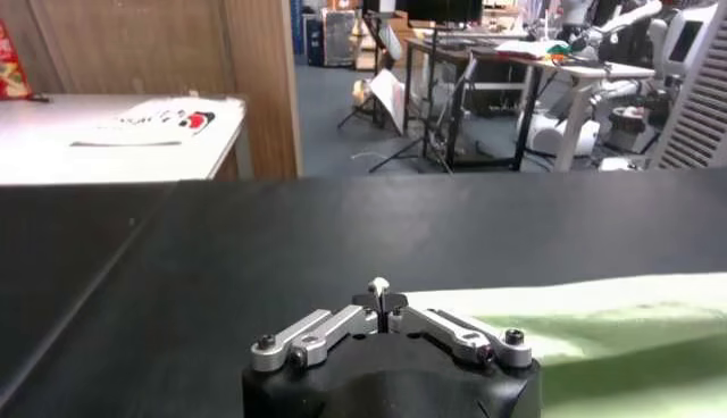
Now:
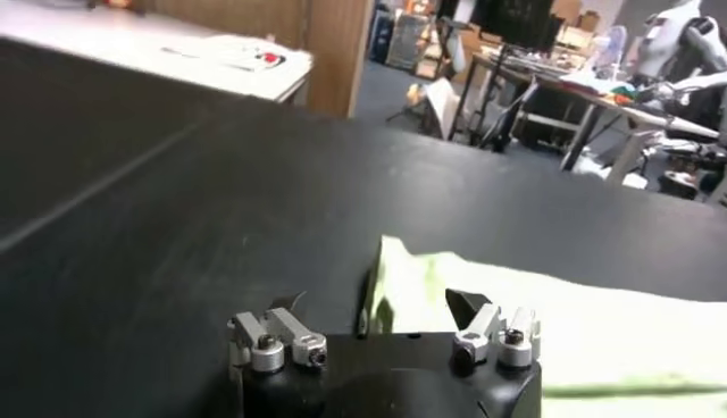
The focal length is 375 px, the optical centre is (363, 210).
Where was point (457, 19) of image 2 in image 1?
[383, 10]
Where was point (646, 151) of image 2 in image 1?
[593, 100]
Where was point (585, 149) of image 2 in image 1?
[536, 104]
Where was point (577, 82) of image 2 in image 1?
[513, 50]
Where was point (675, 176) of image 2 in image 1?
[623, 112]
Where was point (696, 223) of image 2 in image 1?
[665, 198]
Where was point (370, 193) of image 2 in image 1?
[332, 283]
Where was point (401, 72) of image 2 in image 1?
[342, 70]
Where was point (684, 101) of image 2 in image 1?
[614, 39]
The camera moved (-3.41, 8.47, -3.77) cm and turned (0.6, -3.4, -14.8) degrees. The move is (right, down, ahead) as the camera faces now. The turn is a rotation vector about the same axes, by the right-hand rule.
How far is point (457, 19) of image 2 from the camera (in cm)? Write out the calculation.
In image 1: (383, 10)
Lens distortion: small
Corrected for the turn = (383, 10) rotated by (-0.6, 3.4, 14.8) degrees = (455, 28)
Shift in y = 28 - 19 = 9 px, too small to triangulate
Estimated depth ≈ 270.9 cm
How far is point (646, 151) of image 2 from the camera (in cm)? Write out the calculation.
In image 1: (593, 100)
Lens distortion: small
Corrected for the turn = (593, 100) rotated by (-0.6, 3.4, 14.8) degrees = (645, 167)
Shift in y = 167 - 151 = 16 px
Pixels from centre = 167 - 210 = -43 px
Depth = (focal length × move down - pixels from centre × move ahead) / shift = (375 × 8.47 - (-43) × (-3.77)) / 16 = (3176.25 - 162.11) / 16 = 3014.14 / 16 = 188.4 cm
